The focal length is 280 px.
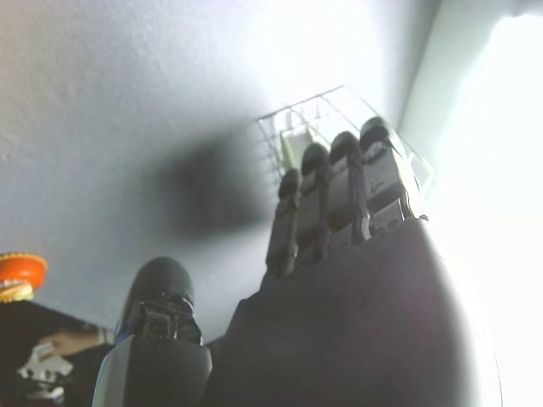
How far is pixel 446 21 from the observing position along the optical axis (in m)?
0.310

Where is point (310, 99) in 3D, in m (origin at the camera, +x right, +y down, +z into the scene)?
(0.045, -0.119, 0.325)

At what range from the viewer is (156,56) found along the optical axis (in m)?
0.232

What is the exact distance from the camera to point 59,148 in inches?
9.85

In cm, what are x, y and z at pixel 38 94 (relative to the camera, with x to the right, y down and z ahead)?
(-17.0, -8.0, 21.7)

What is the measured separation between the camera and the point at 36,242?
1.017 feet

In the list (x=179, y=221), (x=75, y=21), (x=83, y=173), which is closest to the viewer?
(x=75, y=21)

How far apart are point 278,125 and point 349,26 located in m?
0.121

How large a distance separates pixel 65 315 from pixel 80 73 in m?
0.368

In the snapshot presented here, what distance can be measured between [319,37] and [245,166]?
0.530 ft

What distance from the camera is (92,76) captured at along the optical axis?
223 millimetres

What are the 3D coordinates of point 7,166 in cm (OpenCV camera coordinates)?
(-21.8, -3.0, 24.3)

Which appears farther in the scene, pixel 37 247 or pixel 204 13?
pixel 37 247

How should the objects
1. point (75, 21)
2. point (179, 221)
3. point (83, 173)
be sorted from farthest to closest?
point (179, 221) → point (83, 173) → point (75, 21)

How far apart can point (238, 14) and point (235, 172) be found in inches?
6.67

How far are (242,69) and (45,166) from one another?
7.61 inches

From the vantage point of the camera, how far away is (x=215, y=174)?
34.6 cm

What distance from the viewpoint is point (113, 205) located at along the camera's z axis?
317 millimetres

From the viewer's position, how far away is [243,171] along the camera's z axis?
1.188 feet

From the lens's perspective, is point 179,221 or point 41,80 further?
point 179,221

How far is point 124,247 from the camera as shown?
370mm

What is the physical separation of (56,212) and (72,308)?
0.672 ft
